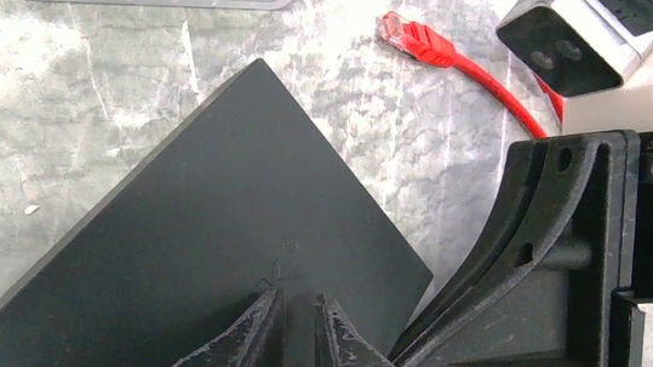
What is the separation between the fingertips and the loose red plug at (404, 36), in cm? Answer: 14.0 centimeters
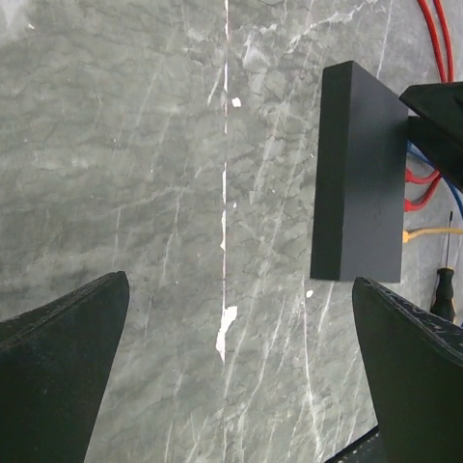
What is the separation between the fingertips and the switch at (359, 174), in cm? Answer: 18.6 centimeters
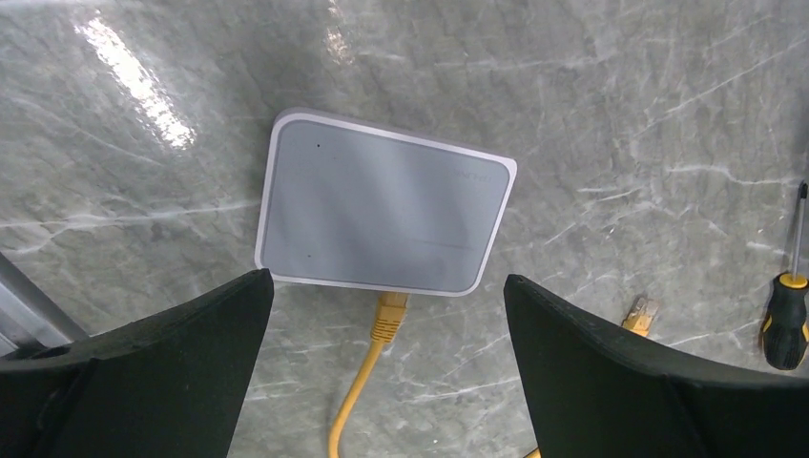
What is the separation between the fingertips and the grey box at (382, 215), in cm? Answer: 3.3 centimeters
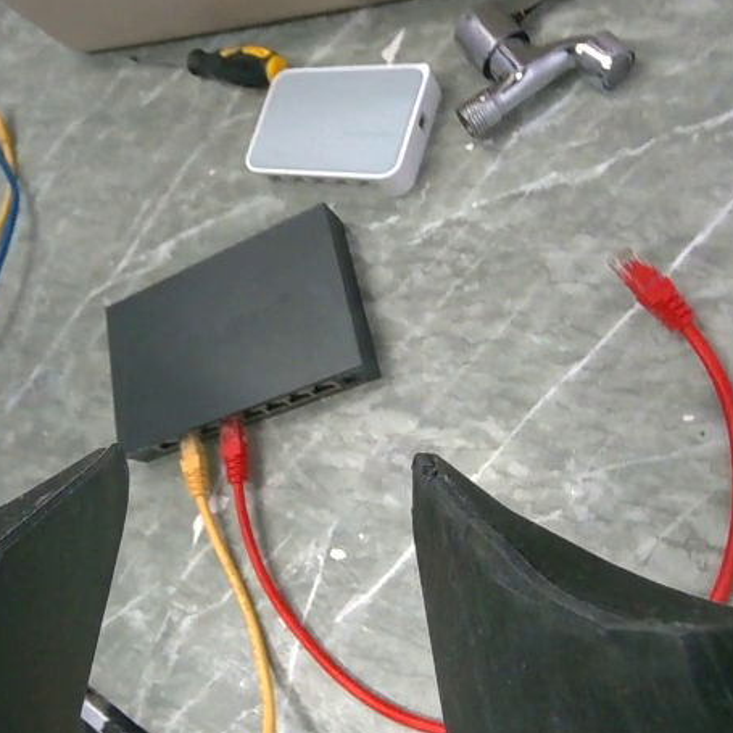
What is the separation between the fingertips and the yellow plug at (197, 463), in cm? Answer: 24.6 centimeters
